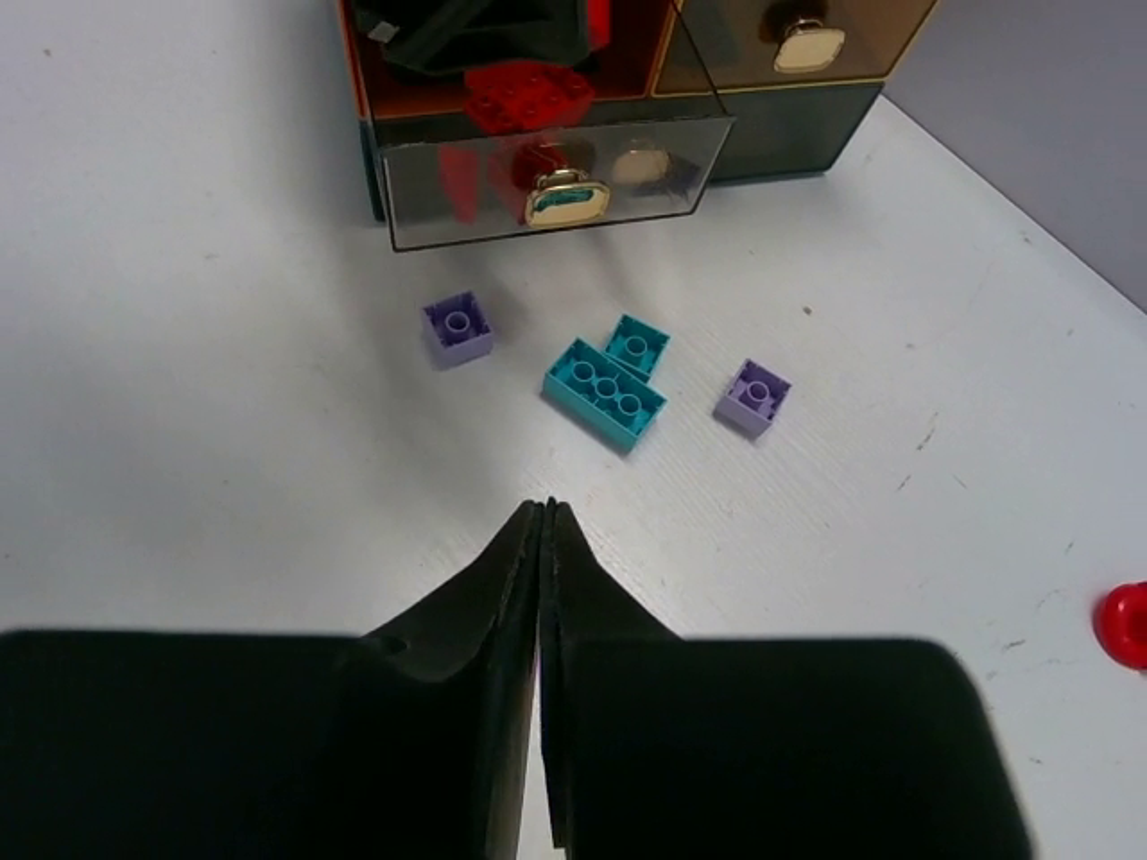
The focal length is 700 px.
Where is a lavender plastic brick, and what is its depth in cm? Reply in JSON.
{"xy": [758, 393], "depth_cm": 41.8}
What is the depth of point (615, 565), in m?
0.378
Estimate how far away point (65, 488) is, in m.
0.351
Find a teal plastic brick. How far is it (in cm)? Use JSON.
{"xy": [592, 386], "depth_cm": 40.6}
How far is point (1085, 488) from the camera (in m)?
0.444
